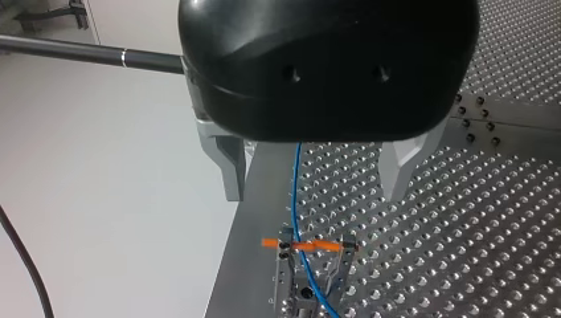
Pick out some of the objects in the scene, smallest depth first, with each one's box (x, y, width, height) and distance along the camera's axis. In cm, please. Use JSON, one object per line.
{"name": "orange plastic rod", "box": [262, 238, 79, 14], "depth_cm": 17.0}
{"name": "metal clamp fixture", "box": [274, 228, 82, 90], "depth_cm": 19.5}
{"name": "black screw", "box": [300, 286, 14, 13], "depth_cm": 20.0}

